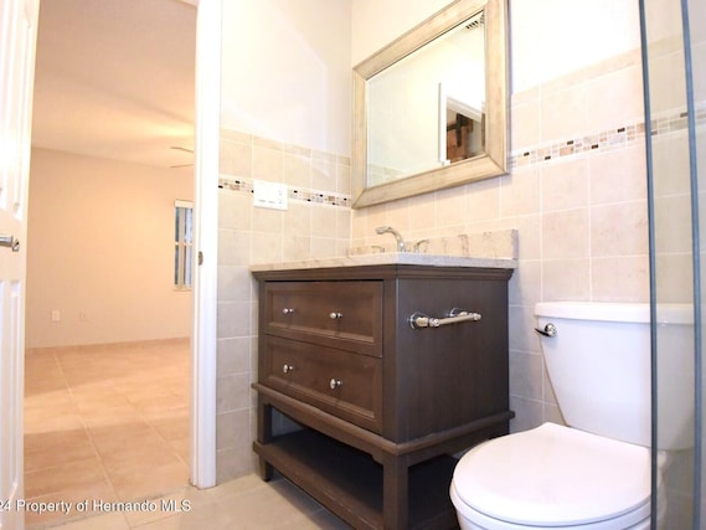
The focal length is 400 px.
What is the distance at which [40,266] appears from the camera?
4.84 metres

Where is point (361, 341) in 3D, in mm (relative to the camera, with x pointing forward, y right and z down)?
(1150, 26, 222)

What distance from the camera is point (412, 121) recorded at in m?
1.85

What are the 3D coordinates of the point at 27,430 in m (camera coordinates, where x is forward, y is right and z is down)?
(2.23, -1.78, 0.90)

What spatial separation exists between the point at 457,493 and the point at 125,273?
218 inches

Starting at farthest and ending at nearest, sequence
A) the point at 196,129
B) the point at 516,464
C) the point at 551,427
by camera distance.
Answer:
the point at 196,129
the point at 551,427
the point at 516,464

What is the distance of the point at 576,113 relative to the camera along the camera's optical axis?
1260 millimetres

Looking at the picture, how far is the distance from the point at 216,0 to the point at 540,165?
4.77 feet

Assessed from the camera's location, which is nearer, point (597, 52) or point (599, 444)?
point (599, 444)

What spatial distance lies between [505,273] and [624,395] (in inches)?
19.6

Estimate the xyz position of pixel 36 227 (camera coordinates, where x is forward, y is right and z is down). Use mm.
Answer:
(4798, -3726, -438)

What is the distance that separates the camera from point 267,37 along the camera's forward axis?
1.84 meters

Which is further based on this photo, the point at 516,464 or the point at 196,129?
the point at 196,129

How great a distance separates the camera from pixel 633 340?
0.98 meters

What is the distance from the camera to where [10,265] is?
3.46 ft

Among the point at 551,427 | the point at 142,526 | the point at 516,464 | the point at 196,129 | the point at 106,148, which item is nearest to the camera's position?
the point at 516,464

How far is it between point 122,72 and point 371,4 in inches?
86.1

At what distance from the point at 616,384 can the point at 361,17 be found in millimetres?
2030

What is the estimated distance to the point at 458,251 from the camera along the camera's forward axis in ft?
5.08

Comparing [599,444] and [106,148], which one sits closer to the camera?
[599,444]

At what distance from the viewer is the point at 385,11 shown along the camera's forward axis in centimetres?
195

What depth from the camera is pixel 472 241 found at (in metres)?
1.50

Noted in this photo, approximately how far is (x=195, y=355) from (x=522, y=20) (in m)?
1.77
